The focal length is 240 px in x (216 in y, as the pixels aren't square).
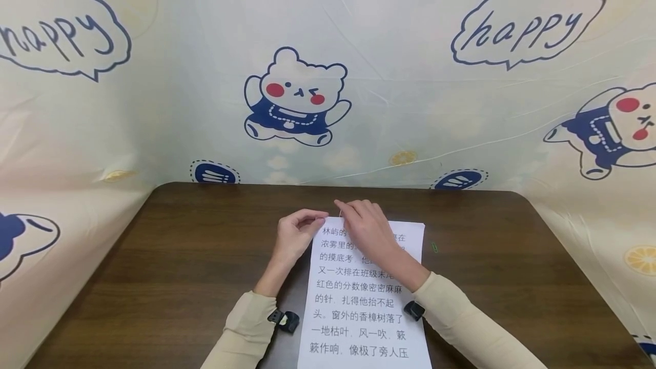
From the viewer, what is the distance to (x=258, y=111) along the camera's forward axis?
442mm

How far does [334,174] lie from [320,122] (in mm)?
189

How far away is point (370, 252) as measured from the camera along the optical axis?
0.404 m

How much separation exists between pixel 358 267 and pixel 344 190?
10.19 inches

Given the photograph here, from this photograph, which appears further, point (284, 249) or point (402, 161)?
point (402, 161)

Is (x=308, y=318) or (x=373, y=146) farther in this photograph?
(x=373, y=146)

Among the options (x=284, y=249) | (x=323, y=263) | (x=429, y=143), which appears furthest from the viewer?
(x=429, y=143)

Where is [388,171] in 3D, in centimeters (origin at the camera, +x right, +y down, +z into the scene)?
(12.9, -3.5, 60.4)

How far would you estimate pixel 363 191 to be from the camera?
0.671 meters

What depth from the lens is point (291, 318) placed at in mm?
395

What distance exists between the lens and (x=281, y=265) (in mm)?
385

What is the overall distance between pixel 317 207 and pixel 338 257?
0.161 meters

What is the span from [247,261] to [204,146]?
293mm

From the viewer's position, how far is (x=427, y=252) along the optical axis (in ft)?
1.756

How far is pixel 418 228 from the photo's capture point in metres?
0.462

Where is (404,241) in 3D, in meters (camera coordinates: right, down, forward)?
(0.129, 0.123, 0.463)

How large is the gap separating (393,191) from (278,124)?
1.241 ft

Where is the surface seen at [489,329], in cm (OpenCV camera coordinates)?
(20.3, 21.4, 32.0)

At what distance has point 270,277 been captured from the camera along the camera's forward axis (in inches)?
14.57

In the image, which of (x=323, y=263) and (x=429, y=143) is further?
(x=429, y=143)

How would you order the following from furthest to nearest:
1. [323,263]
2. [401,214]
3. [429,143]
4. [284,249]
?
[401,214], [429,143], [323,263], [284,249]

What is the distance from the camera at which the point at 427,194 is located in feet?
2.245

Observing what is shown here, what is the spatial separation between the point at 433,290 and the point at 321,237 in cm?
21.4
